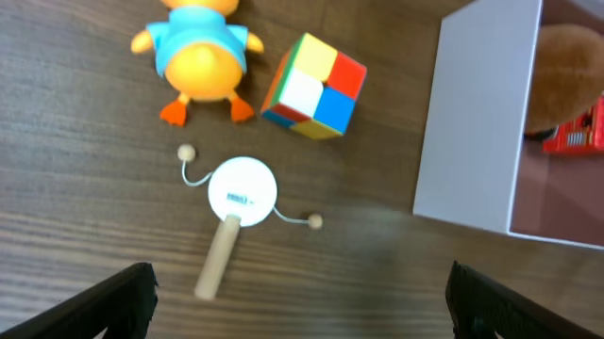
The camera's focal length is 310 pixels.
**To bring the red toy truck located at (x=578, y=139) horizontally closer to the colour cube located at (x=319, y=78), is moving it leftward in the image the wrong way?**
No.

**Panning which way, right or left, would be sensible if you want the plush located at (x=567, y=88) centred in the shot?**
Right.

**A crop window is centered on the red toy truck located at (x=578, y=139). To re-center it on the colour cube located at (x=319, y=78), which way should it slide, right or left?**
Left.

**Turn the image a quarter turn counterclockwise. Which of the red toy truck located at (x=578, y=139) or the colour cube located at (x=319, y=78) would then be further right?**
The red toy truck.

**If the robot turned its wrist camera as little as possible so that the plush located at (x=567, y=88) just slipped out of view, would it turn left or right?**
Left.

